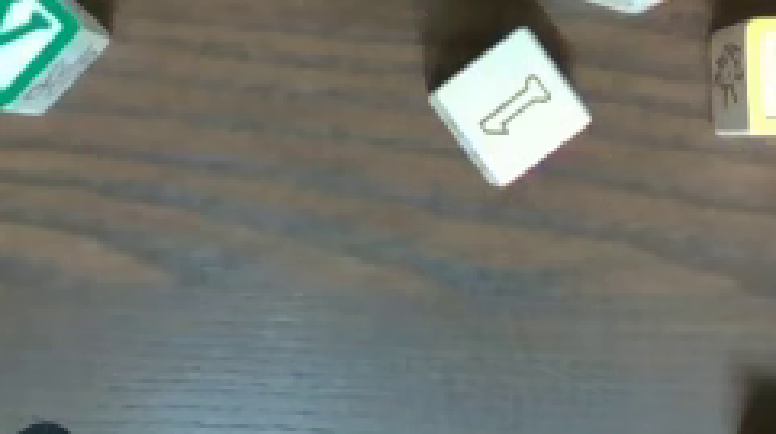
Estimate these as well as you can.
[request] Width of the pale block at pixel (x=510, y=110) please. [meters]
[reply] about 0.030 metres
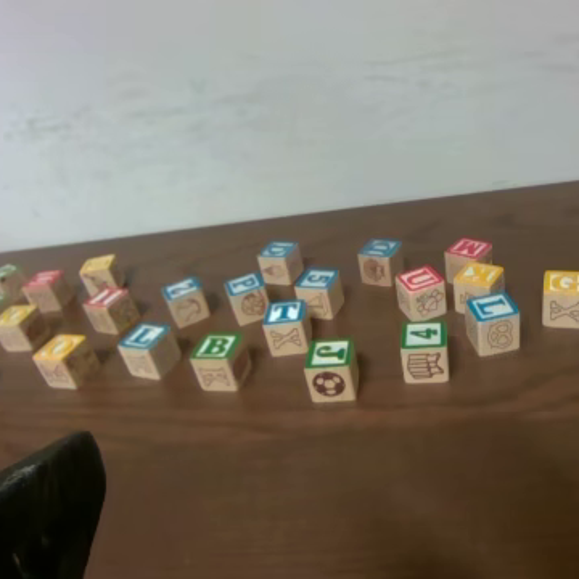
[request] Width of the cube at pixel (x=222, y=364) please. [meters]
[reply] about 0.041 metres
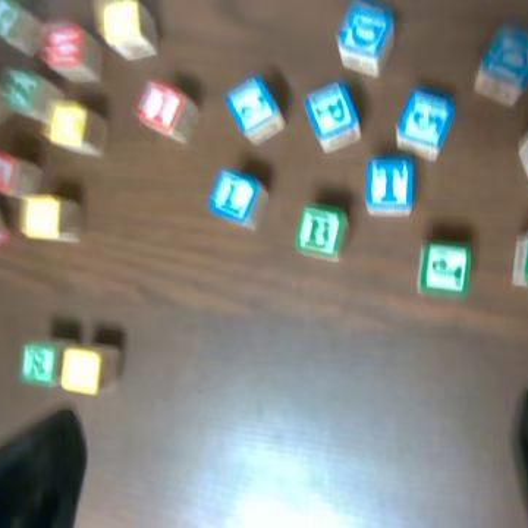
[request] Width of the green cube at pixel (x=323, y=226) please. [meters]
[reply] about 0.031 metres
